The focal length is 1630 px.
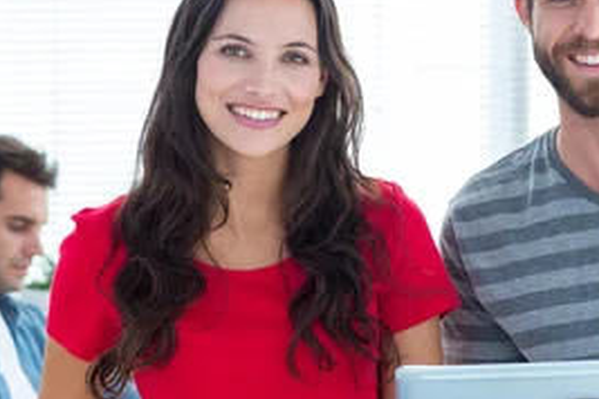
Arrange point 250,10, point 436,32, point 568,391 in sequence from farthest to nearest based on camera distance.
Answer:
point 436,32, point 250,10, point 568,391

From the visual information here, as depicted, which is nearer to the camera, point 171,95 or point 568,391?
point 568,391

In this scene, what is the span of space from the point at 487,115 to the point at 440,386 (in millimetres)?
2491

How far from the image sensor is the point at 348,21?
4.03 meters

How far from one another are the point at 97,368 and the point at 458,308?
494 mm

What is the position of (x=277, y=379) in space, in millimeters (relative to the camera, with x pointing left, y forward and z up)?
(25, 1816, -201)

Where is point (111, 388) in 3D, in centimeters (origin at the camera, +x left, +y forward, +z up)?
(22, 188, -22)

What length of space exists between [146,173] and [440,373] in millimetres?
522

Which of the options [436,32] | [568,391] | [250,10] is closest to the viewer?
[568,391]

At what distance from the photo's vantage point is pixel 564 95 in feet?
6.58

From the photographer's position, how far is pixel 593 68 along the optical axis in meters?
1.98

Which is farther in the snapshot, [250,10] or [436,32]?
[436,32]

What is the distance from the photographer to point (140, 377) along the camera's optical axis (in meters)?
1.86

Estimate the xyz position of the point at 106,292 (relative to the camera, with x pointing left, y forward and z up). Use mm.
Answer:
(220, 1869, -106)

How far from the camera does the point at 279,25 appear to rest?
1872mm

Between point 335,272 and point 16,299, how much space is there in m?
1.47

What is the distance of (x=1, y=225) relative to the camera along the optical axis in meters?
3.01

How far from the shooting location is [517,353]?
2065 mm

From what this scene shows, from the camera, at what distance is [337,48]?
1917 mm

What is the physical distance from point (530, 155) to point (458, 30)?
1938mm

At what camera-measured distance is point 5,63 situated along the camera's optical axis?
4.04 meters

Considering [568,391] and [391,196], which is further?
[391,196]

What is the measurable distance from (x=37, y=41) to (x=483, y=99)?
1.10 meters
